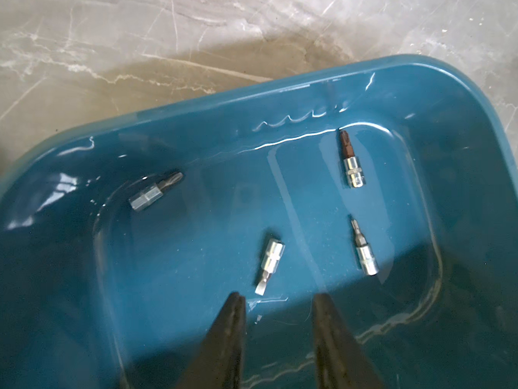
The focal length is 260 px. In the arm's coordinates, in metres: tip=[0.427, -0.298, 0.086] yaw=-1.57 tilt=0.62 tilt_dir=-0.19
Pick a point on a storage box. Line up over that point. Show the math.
Storage box: at (462, 118)
Going straight down, the gripper lands at: (260, 259)
Offset right in the picture ~ 0.110 m
Offset up in the picture ~ 0.079 m
Picture right, in the arm's axes = (cos(yaw), sin(yaw)) = (cos(-1.57), sin(-1.57)) = (0.001, -1.000)
Picture up, in the arm's axes = (-sin(yaw), cos(yaw)) = (1.000, 0.001)
Move = offset right * picture right + offset up * picture up = 0.110 * (0.001, -1.000) + 0.079 * (1.000, 0.001) = (0.079, -0.110) m
Target = tip + move = (0.427, -0.298) + (0.079, -0.110) = (0.506, -0.408) m
Length of the move = sqrt(0.079**2 + (-0.110)**2) = 0.135 m
Lined up before moving (within 0.02 m)? 0.135 >= 0.02, so no
